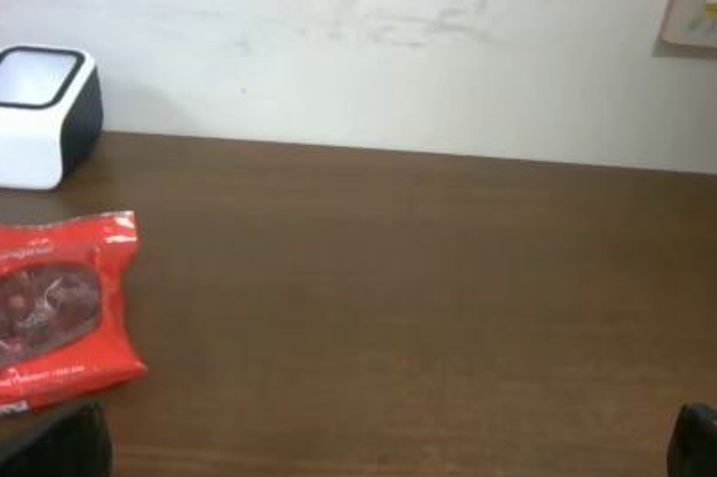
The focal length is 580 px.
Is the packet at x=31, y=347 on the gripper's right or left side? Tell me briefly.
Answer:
My answer: left.
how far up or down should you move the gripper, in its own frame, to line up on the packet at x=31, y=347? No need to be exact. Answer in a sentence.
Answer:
The gripper should go 0.11m down.
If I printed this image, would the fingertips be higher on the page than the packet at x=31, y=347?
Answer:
No.
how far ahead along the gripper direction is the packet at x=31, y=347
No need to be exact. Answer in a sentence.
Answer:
The packet at x=31, y=347 is 0.17m ahead.
